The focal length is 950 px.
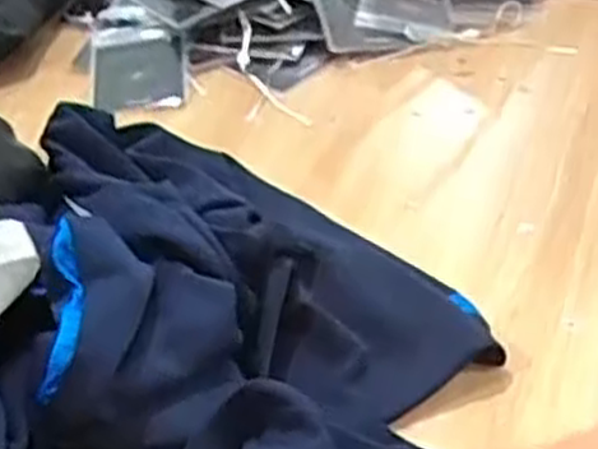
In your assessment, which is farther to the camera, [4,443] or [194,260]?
[194,260]

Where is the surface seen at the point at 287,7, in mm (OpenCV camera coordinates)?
(-11, -200, 873)

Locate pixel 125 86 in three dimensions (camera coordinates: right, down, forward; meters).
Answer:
(-0.154, -0.123, 0.837)

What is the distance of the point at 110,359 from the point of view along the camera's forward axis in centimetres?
45.0

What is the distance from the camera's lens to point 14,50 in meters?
0.847

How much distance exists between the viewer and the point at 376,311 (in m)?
0.572

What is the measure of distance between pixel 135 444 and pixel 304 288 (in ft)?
0.573

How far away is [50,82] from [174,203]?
0.326m

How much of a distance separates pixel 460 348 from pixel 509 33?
0.401 metres

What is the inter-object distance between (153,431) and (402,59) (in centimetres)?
48.3

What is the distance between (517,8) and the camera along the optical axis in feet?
2.866

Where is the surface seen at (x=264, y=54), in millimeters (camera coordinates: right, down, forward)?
(-31, -154, 856)

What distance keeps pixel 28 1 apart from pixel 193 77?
0.194 meters

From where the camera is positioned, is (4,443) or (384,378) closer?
(4,443)

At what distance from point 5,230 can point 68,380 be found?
0.109m

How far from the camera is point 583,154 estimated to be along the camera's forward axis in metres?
0.714

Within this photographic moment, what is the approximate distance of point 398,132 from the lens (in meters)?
0.777

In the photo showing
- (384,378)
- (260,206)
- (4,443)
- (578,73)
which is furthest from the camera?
(578,73)

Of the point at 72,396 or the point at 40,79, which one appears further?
the point at 40,79

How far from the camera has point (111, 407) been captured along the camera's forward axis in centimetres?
44.3

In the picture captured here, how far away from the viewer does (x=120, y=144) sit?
652 mm

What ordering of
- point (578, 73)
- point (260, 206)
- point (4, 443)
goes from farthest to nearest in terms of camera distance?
point (578, 73) > point (260, 206) > point (4, 443)

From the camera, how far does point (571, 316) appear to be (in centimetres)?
59.8
